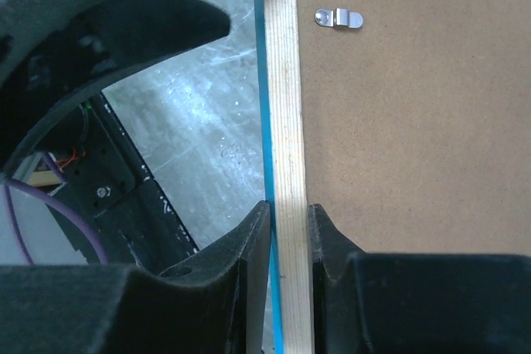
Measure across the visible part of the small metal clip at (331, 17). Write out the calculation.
True span: about 2.4 cm
Edges: (314, 16), (362, 19)
Span in the image = sqrt((362 - 314)^2 + (19 - 16)^2) = 48 px
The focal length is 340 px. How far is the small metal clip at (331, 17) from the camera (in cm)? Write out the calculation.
Depth = focal length * true span / span in the image = 340 * 2.4 / 48 = 17.0 cm
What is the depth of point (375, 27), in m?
0.165
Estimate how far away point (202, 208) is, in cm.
34.1
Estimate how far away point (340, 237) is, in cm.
9.9
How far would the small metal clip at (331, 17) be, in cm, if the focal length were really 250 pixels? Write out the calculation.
Depth = focal length * true span / span in the image = 250 * 2.4 / 48 = 12.5 cm
